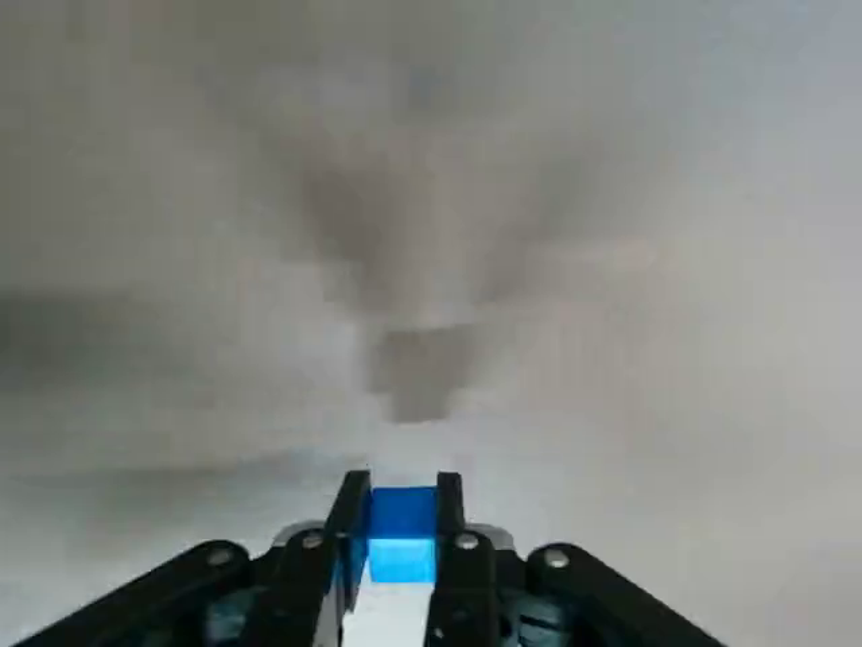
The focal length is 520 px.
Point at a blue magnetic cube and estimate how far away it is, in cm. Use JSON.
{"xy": [402, 538], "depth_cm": 13.1}
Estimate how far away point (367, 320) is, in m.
0.165
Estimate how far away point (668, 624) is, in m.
0.084
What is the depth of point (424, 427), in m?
0.182
